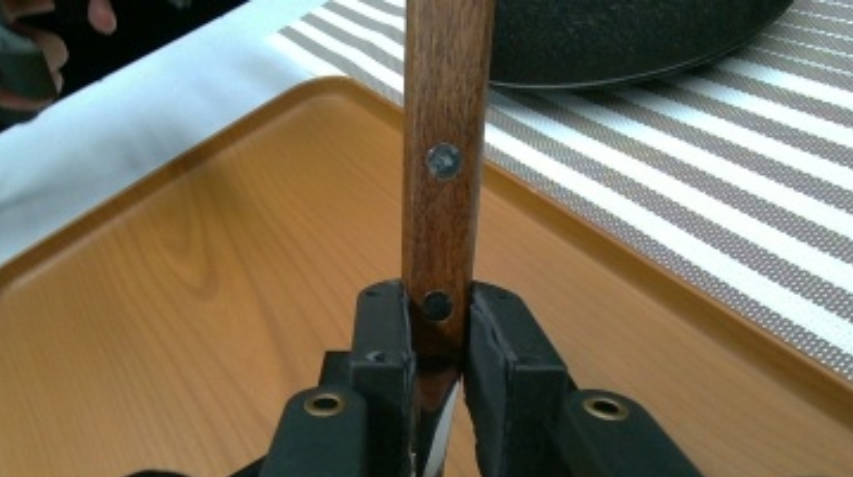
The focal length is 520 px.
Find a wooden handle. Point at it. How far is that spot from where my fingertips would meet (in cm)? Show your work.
Where the fingertips would meet: at (424, 314), depth: about 11.2 cm
Wooden handle: at (450, 24), depth: about 7.6 cm
Ahead = object depth - fingertip depth = 7.6 - 11.2 = -3.6 cm
Right of the fingertips: about 0.1 cm
Down from the fingertips: about -4.5 cm
Total distance = sqrt(ahead^2 + right^2 + down^2) = sqrt((-3.6)^2 + 0.1^2 + (-4.5)^2) = 5.8 cm
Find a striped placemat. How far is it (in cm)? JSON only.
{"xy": [723, 160], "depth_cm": 22.9}
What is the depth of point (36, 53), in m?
0.195
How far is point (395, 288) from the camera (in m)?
0.090
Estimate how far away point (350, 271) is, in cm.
24.2
